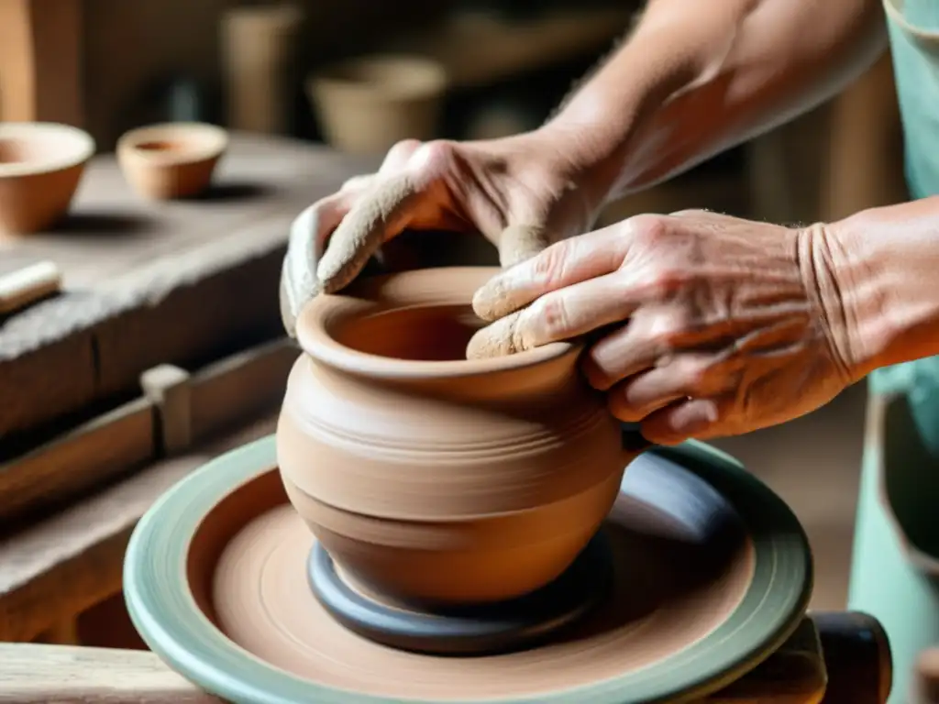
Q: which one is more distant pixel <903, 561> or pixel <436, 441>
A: Pixel <903, 561> is more distant.
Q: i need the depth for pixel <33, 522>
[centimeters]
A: Estimated at 123.5 cm.
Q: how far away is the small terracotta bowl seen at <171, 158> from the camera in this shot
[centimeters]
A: The depth is 154.2 cm.
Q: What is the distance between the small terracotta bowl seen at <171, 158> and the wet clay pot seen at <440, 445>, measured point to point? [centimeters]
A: Approximately 67.6 cm.
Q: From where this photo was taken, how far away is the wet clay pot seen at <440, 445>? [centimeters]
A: Depth: 93.4 cm.
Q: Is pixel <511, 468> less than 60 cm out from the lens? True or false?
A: False
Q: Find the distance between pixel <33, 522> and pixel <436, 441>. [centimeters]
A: Around 40.2 cm, point to point.
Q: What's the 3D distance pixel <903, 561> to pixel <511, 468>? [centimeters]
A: My estimate is 38.3 cm.
